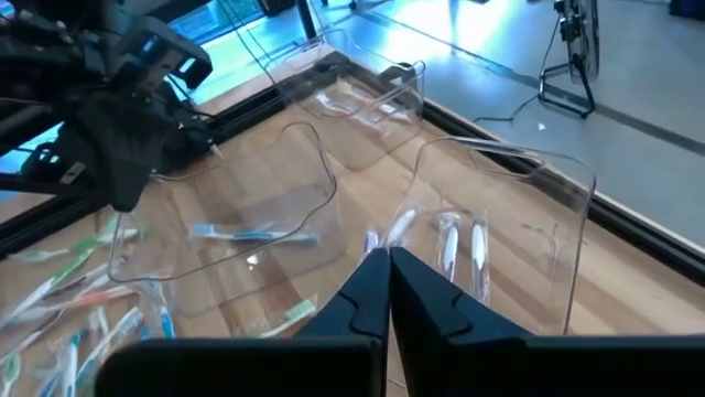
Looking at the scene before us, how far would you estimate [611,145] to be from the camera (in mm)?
1578

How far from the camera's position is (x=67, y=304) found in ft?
1.496

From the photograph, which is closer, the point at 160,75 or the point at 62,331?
the point at 160,75

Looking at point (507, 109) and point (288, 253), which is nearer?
point (288, 253)

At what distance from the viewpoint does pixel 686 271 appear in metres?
0.341

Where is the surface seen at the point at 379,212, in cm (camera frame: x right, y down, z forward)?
(2.6, 1.9, 47.6)

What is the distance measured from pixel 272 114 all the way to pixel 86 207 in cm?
35.4

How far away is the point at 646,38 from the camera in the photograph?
2084 mm

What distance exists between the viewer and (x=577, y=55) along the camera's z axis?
1.648 m

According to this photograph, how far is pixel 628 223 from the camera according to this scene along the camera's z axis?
0.382 m

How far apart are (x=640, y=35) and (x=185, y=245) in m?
2.714

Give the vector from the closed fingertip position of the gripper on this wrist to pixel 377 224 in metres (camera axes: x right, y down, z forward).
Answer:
(0.012, 0.015, 0.353)

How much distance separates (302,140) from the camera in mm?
619

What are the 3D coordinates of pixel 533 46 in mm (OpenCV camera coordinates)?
(1102, -960, 2247)

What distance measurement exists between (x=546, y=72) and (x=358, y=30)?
157.3 centimetres

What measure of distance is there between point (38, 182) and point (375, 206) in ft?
1.131

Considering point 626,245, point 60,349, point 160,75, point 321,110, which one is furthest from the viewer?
point 321,110

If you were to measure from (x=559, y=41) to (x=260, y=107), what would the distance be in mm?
2258

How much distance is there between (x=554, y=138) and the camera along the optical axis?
65.81 inches

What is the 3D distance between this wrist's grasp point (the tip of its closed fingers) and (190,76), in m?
0.249

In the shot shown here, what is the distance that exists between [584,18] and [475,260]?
1730 millimetres

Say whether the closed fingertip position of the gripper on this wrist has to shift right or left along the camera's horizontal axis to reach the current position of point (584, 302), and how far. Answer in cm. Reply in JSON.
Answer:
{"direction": "right", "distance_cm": 20.8}

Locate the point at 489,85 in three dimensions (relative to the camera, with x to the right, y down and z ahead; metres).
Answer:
(0.754, -0.655, 2.066)

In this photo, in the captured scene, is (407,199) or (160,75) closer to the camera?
(160,75)

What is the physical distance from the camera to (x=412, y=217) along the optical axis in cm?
45.0

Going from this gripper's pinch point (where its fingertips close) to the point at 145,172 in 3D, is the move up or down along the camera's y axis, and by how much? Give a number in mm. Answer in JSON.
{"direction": "up", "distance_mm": 37}

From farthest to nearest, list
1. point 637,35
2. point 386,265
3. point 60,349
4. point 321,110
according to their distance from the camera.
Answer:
point 637,35
point 321,110
point 60,349
point 386,265
